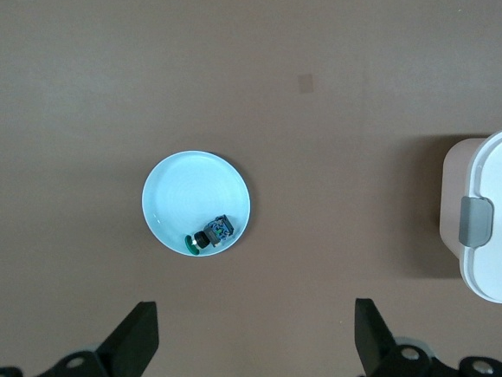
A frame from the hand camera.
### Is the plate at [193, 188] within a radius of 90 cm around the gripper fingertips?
Yes

